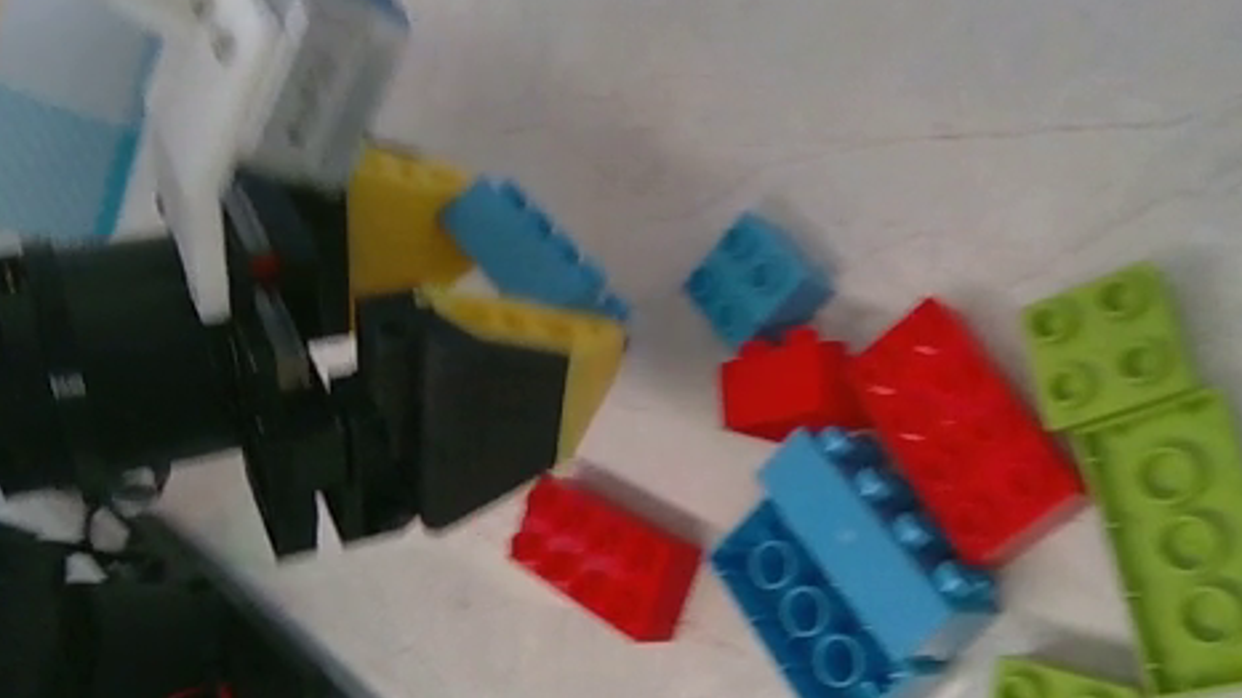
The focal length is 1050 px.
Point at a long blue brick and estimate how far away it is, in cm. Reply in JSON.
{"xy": [507, 235], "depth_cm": 29.0}
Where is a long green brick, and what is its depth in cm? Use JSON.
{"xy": [1214, 606], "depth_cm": 22.6}
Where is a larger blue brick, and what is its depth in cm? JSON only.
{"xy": [864, 526], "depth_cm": 25.8}
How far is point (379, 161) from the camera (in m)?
0.295
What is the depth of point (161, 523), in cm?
55.4
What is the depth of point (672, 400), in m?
0.343
